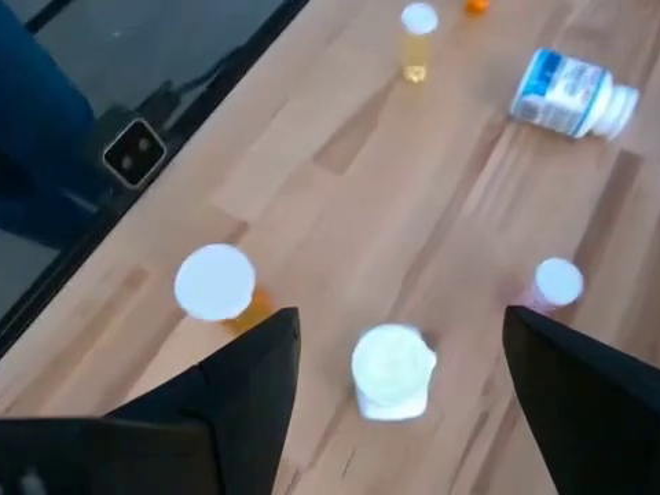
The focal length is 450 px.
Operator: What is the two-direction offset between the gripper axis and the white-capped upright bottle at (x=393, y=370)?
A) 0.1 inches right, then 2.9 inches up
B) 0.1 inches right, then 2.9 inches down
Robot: B)
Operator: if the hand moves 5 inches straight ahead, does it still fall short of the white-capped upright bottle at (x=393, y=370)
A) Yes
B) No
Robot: B)
